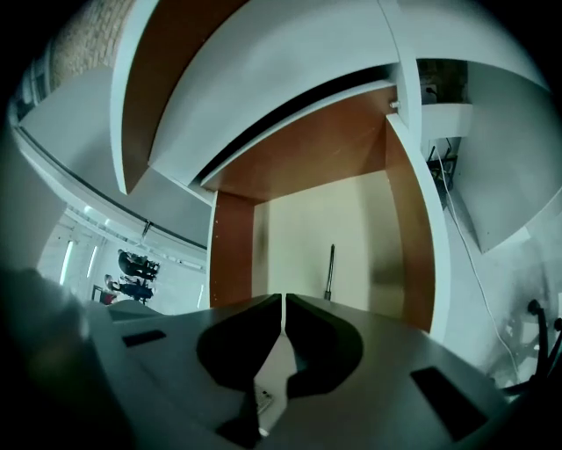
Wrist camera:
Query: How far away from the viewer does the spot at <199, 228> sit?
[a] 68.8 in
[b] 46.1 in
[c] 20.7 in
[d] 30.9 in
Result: c
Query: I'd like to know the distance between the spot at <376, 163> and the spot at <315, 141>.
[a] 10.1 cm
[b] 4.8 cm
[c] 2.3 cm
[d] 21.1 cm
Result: a
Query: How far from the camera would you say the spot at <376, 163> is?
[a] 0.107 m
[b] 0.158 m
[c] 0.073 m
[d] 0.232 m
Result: b
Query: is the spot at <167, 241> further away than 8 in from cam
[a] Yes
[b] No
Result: a
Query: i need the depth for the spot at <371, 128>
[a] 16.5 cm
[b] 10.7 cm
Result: b
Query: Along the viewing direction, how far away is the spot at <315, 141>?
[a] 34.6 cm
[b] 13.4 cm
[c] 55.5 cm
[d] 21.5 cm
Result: b
